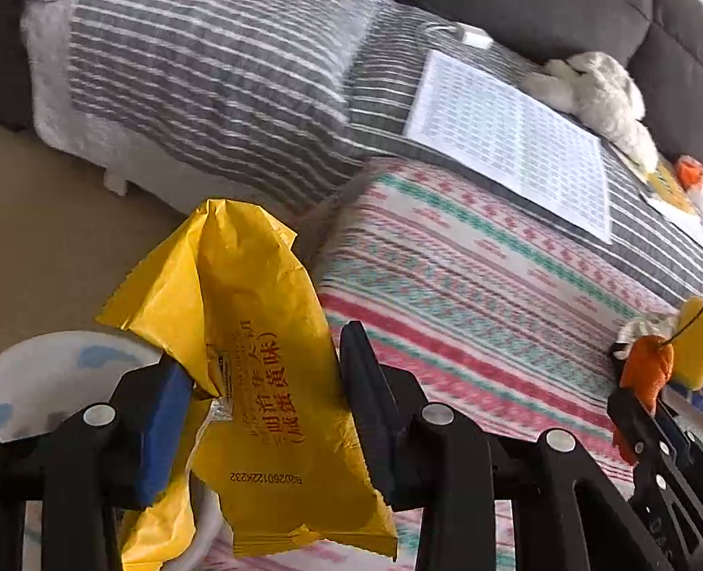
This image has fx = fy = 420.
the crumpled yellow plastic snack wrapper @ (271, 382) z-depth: 4.3 inches.
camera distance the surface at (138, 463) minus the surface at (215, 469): -2.2 inches.
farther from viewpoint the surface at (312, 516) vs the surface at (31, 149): The surface at (31, 149).
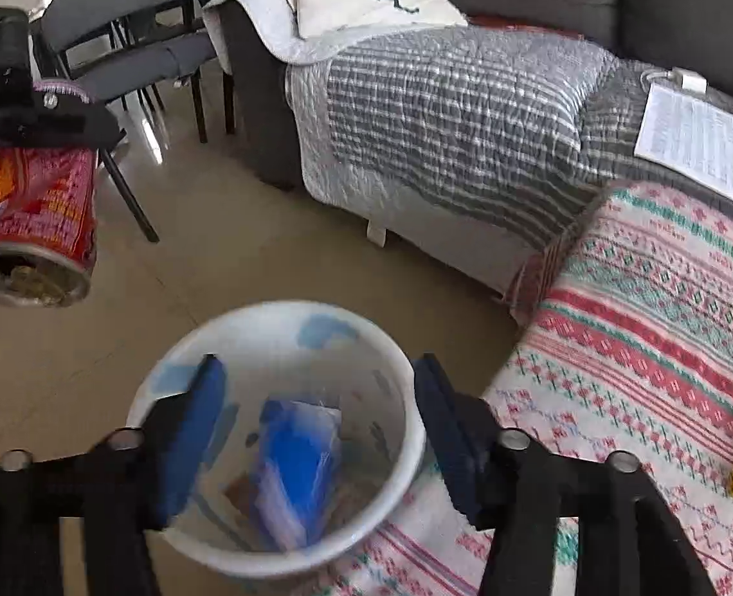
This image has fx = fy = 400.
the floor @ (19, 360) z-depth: 25.0 inches.
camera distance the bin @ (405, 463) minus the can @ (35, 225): 4.1 inches.
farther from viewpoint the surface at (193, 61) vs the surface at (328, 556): The surface at (193, 61).
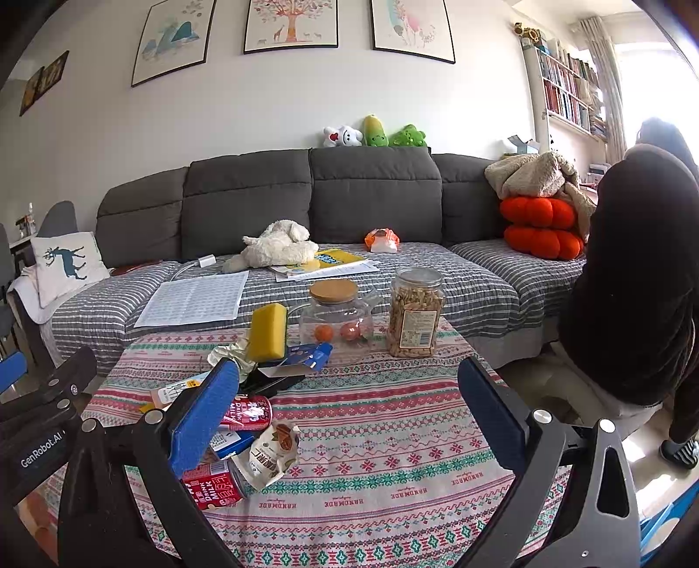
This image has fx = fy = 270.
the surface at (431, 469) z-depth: 9.9 inches.
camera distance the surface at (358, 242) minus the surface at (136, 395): 28.0 inches.
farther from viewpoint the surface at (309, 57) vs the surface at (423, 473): The surface at (309, 57).
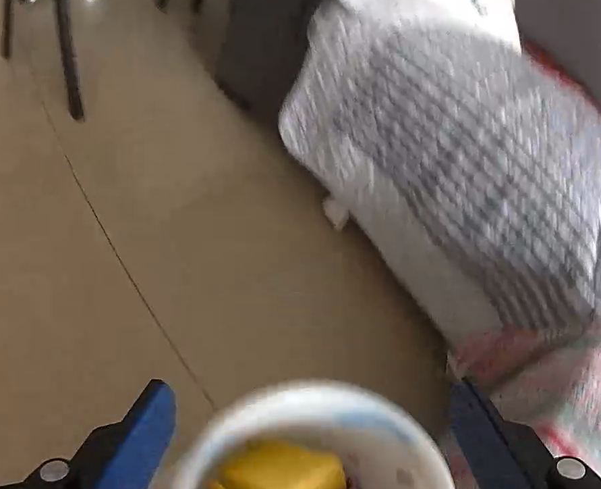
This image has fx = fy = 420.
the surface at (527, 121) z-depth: 18.6 inches.
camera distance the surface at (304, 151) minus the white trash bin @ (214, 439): 19.9 inches.
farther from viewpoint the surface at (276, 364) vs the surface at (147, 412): The surface at (276, 364).
